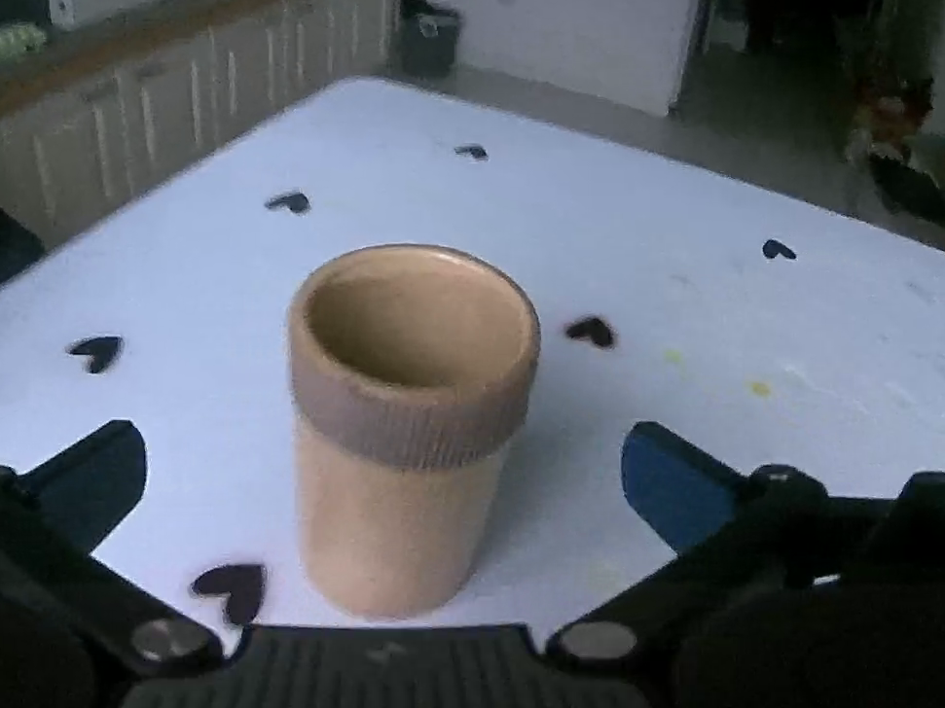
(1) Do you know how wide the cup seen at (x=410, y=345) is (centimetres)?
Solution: 6.1 centimetres
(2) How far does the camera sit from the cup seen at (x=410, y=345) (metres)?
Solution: 0.225 metres
